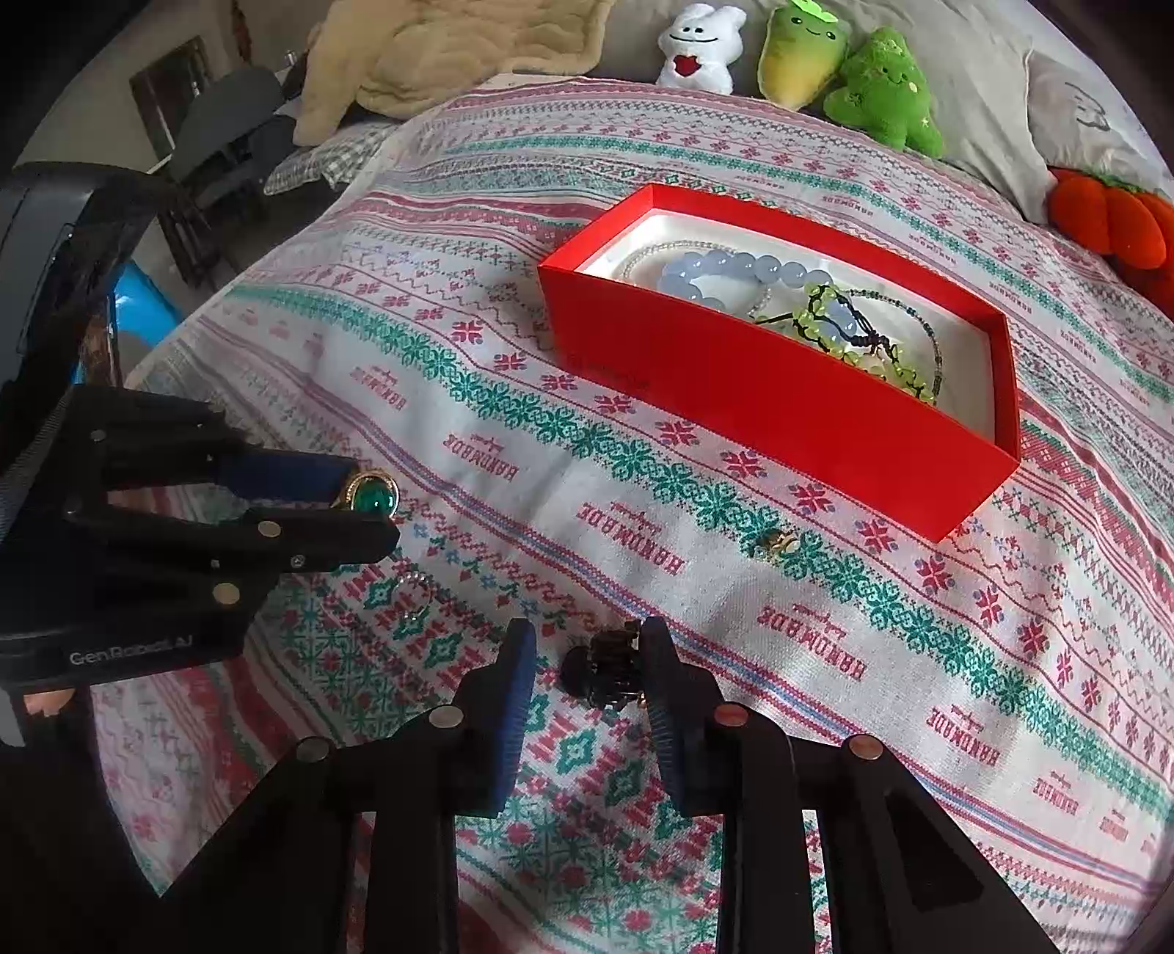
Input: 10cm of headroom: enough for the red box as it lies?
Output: yep
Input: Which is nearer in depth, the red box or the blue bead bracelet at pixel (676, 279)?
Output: the red box
